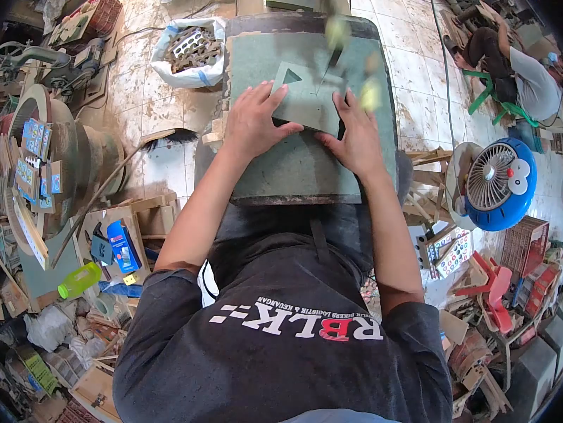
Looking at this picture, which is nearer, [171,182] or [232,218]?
[232,218]

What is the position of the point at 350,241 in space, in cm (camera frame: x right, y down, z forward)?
(16.0, 6.9, 48.2)

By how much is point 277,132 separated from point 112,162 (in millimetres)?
1109

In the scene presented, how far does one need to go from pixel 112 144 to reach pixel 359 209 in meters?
1.313

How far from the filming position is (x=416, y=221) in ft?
3.278

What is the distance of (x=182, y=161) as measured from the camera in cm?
107.9

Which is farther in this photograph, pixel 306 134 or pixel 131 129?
pixel 131 129

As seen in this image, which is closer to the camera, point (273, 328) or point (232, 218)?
point (273, 328)

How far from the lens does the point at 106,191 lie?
1.012 meters

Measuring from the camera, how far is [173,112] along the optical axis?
1009mm

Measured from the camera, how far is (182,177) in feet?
3.592

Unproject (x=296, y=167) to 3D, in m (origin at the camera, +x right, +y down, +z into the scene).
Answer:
(0.029, -0.084, 0.410)

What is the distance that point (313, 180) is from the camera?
416 millimetres

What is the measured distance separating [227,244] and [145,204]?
1.990ft

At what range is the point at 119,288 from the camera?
0.662 meters

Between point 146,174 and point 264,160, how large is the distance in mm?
1014

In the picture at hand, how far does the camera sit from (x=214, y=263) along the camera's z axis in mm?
492

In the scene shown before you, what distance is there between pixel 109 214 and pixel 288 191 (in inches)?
27.04

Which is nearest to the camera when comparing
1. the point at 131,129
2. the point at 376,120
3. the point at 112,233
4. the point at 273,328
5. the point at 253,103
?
the point at 273,328

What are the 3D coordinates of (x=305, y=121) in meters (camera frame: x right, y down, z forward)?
(0.044, -0.164, 0.371)

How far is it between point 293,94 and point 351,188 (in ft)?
0.705

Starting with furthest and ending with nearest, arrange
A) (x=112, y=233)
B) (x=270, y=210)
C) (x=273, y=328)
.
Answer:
(x=112, y=233) → (x=270, y=210) → (x=273, y=328)

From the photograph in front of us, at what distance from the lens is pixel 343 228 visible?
0.483m
